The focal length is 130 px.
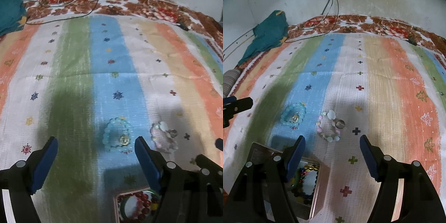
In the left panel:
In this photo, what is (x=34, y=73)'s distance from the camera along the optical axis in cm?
28.6

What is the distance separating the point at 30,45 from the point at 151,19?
597 millimetres

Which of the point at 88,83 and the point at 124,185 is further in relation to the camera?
the point at 88,83

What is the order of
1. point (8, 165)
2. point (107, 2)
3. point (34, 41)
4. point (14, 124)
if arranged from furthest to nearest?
point (107, 2) > point (34, 41) > point (14, 124) > point (8, 165)

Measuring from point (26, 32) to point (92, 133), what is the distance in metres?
0.511

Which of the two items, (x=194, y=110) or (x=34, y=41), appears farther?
(x=34, y=41)

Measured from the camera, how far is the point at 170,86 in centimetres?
31.6

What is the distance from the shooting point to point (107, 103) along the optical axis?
0.899 ft

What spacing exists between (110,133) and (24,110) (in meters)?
0.190

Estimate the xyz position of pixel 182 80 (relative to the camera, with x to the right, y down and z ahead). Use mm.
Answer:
(210, -88, 336)

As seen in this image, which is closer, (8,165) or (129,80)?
(8,165)

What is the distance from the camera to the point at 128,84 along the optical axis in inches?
11.95

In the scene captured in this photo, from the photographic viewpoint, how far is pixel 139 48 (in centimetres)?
38.5

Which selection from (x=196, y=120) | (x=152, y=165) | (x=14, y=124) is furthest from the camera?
(x=196, y=120)

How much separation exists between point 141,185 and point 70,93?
23.3 centimetres

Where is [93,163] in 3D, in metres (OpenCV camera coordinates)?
(-0.029, 0.088, 0.211)

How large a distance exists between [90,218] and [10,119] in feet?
0.813

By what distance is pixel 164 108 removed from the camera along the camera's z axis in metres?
0.282

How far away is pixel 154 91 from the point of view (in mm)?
301

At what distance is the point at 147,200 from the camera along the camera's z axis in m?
0.179

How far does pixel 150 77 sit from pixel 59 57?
0.829 ft

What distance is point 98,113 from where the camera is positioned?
0.260 metres

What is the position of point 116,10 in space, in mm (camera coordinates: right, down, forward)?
(43, -525, 540)
